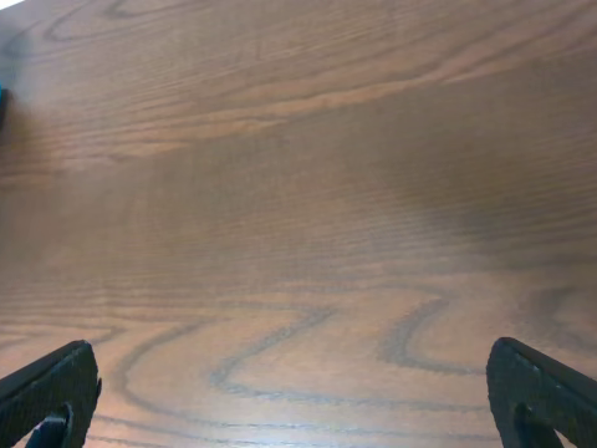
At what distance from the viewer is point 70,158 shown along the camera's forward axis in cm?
45.6

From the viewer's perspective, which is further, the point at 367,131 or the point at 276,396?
the point at 367,131

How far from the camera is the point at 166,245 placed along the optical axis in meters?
0.375

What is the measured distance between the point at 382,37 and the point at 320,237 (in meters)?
0.199

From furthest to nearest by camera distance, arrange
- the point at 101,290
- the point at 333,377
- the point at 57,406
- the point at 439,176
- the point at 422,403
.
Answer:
the point at 101,290
the point at 439,176
the point at 333,377
the point at 422,403
the point at 57,406

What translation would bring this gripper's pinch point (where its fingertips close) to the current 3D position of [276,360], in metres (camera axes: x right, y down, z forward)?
(-0.014, 0.070, 0.213)

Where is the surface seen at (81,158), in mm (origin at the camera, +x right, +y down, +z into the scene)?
(-247, -74, 450)

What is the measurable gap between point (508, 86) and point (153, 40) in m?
0.393

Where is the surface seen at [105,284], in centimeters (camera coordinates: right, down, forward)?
(-18.6, 5.8, 38.1)

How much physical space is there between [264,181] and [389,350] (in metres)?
0.178

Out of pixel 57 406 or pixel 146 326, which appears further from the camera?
pixel 146 326

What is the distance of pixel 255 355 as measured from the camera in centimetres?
31.4

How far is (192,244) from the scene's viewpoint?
366 mm

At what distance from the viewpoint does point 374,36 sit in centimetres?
38.0

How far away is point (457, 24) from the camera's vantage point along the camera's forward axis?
0.357 m

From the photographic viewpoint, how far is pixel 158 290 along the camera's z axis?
1.184ft

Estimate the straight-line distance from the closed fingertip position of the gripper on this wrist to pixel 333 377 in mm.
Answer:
213

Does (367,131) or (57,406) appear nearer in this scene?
(57,406)

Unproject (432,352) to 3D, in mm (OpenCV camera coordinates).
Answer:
(91, 88, 278)

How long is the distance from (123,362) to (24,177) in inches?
10.98

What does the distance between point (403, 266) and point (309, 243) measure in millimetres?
77

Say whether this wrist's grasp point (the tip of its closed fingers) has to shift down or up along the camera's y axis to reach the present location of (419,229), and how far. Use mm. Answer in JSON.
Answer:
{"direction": "up", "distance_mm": 30}

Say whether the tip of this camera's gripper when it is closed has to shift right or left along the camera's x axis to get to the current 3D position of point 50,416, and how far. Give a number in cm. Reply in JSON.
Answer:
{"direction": "left", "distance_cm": 4.8}

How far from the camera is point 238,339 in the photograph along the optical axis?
0.323 meters

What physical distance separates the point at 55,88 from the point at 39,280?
0.853 ft

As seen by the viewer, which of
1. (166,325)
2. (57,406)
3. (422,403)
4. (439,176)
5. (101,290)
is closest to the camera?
(57,406)

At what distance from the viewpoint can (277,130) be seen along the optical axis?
37.9cm
